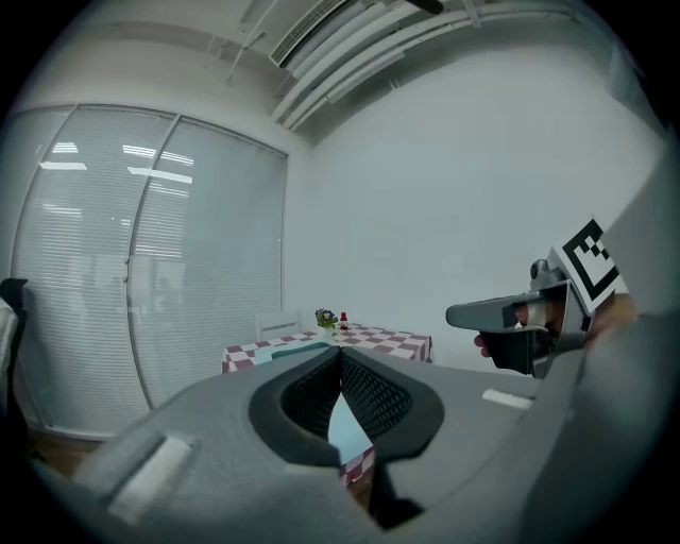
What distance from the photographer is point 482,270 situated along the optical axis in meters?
0.59

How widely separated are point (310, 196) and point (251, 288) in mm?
1068

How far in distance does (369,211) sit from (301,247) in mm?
708

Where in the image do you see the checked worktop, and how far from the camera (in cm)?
[400, 342], 67.2 cm

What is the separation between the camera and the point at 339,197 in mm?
1264

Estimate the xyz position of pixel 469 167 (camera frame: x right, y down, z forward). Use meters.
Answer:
(0.692, -0.553, 0.626)

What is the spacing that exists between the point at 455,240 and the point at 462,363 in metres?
0.61

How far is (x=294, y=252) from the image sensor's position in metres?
1.40

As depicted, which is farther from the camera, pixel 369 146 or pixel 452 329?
pixel 369 146

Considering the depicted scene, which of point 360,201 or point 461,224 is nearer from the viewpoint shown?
point 461,224

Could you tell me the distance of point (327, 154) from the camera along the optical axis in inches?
56.76

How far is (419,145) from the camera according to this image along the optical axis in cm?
81.8

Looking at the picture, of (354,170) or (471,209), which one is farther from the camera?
(354,170)

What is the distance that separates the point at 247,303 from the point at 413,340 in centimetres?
109.9

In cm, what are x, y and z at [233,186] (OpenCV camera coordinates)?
(-83.1, -66.2, 103.8)

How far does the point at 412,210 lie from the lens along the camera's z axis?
847mm

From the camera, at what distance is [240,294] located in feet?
3.42

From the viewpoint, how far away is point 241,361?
0.51 metres
